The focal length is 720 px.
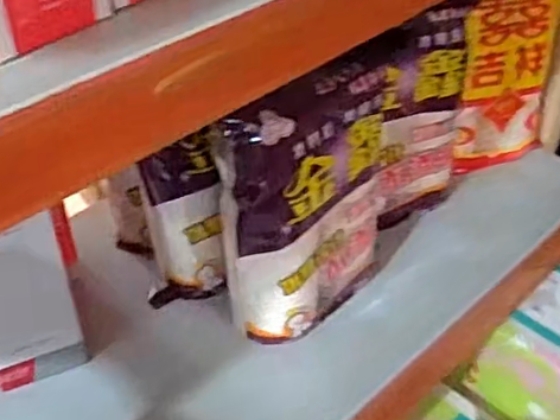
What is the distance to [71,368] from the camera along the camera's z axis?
57.0cm

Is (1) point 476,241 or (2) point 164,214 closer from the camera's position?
(2) point 164,214

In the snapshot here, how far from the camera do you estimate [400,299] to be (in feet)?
2.050

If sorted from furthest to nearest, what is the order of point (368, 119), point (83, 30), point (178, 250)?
point (178, 250) > point (368, 119) > point (83, 30)

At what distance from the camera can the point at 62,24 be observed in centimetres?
33.9

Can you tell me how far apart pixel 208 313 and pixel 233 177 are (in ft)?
0.568

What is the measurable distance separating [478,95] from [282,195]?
13.17 inches

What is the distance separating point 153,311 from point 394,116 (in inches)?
10.85

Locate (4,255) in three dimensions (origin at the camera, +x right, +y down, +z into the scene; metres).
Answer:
(-0.193, 0.032, 0.498)

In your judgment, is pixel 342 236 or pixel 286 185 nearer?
pixel 286 185

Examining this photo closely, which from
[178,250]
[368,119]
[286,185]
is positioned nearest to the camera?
[286,185]

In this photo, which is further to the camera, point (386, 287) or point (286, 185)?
point (386, 287)

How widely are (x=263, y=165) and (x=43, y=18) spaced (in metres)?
0.189

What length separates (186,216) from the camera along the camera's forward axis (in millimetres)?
582

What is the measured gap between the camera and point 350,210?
58.1cm

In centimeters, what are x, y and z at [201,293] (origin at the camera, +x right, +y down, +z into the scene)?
(-7.0, 7.4, 63.7)

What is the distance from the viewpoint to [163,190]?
0.582 meters

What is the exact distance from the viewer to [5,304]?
51.0cm

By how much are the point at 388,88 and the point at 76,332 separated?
327 millimetres

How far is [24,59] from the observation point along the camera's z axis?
32.7cm

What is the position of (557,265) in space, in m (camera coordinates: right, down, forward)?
(0.274, 0.055, 0.731)

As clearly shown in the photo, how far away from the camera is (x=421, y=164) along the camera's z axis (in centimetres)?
69.5

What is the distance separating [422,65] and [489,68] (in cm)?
12.8
